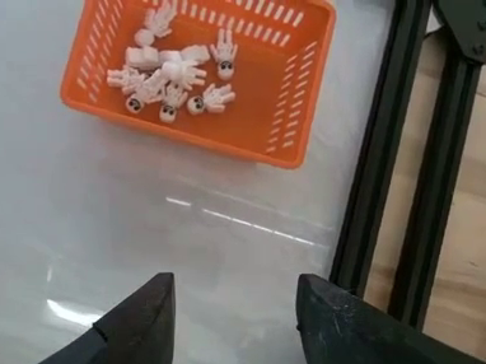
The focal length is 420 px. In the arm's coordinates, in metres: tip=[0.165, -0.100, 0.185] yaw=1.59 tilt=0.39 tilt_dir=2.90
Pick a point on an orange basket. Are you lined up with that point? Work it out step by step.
Orange basket: pixel (199, 77)
Spot straight below the gripper: (193, 257)
Error right in the picture ≈ 0.001 m
Error up in the picture ≈ 0.128 m
Picture right, in the arm's axes = (cos(yaw), sin(yaw)) = (cos(1.59), sin(1.59)) = (-0.019, 1.000)
Picture up, in the arm's axes = (-sin(yaw), cos(yaw)) = (-1.000, -0.019)
Move = error right × picture right + error up × picture up = 0.001 × (-0.019, 1.000) + 0.128 × (-1.000, -0.019) = (-0.128, -0.001) m
New position = tip + move = (0.165, -0.100) + (-0.128, -0.001) = (0.037, -0.101) m
Length of the move = √((-0.128)² + (-0.001)²) = 0.128 m
Lined up (within 0.02 m)? 0.128 ≥ 0.02, so no
